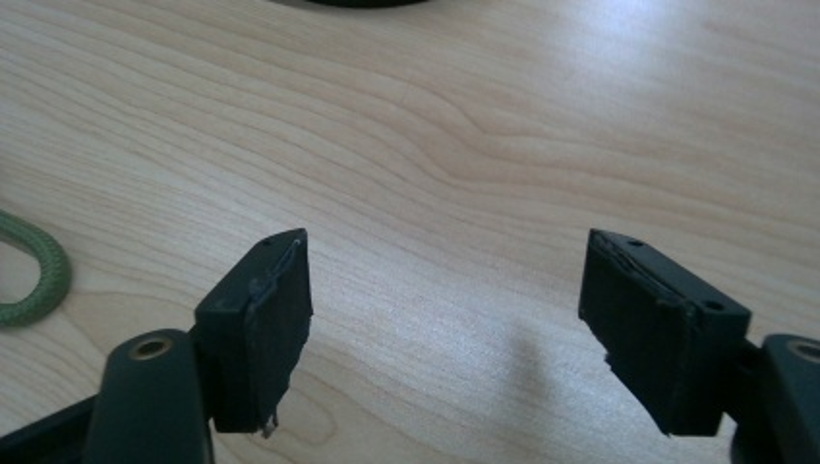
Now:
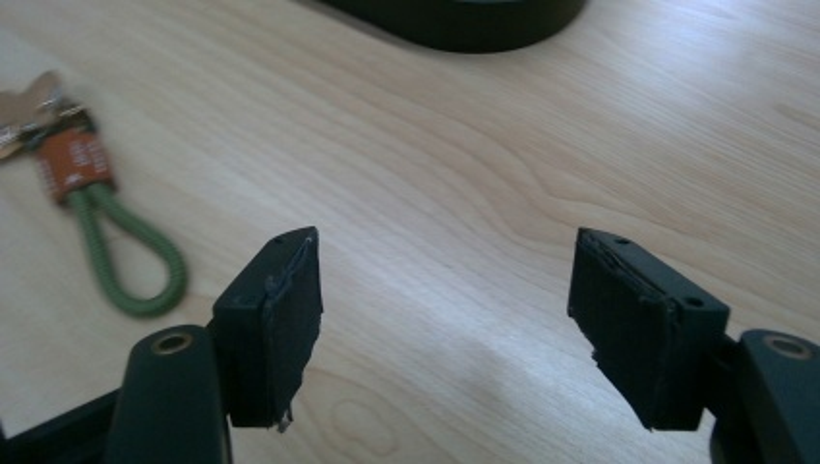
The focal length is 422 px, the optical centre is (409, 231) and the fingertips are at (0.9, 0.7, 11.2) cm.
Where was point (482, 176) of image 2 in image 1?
[409, 124]
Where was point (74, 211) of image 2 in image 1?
out of view
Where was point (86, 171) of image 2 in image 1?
out of view
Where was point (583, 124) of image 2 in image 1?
[513, 62]
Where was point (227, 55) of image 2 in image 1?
[117, 36]
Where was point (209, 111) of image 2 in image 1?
[97, 94]
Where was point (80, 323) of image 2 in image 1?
out of view
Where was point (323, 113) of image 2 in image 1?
[229, 81]
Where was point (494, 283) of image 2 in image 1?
[435, 231]
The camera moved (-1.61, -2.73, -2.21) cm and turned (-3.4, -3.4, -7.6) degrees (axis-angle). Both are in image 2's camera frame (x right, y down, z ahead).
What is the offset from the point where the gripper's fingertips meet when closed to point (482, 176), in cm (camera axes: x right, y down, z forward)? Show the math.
Match in image 1: (409, 124)
Lens distortion: small
Corrected for the turn = (409, 124) rotated by (3.4, 3.4, 7.6) degrees = (450, 99)
Disparity in y = 99 - 176 = -77 px
Pixels from centre = 99 - 231 = -132 px
Depth = (focal length × move down - pixels from centre × move ahead) / disparity = (422 × (-2.73) - (-132) × (-2.21)) / (-77) = (-1152.06 - 291.72) / (-77) = -1443.78 / (-77) = 18.8 cm
Right of the camera = (x - centre x) × depth / focal length = (482 - 409) × 18.8 / 422 = 3.3 cm
Down from the camera = (y - centre y) × depth / focal length = (176 - 231) × 18.8 / 422 = -2.5 cm
From the fingertips = (right, down, depth) - fingertips = (3.3, -2.5, 18.8) - (0.9, 0.7, 11.2) = (2.4, -3.2, 7.6) cm
Would the fingertips close on that exact spot? no
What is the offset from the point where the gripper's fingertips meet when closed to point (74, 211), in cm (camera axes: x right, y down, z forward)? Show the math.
Match in image 1: out of view, so can't triangulate
Depth ≈ 17.1 cm
Right of the camera = (x - centre x) × depth / focal length = (74 - 409) × 17.1 / 422 = -13.6 cm
Down from the camera = (y - centre y) × depth / focal length = (211 - 231) × 17.1 / 422 = -0.8 cm
From the fingertips = (right, down, depth) - fingertips = (-13.6, -0.8, 17.1) - (0.9, 0.7, 11.2) = (-14.5, -1.5, 5.9) cm
Would the fingertips close on that exact spot? no
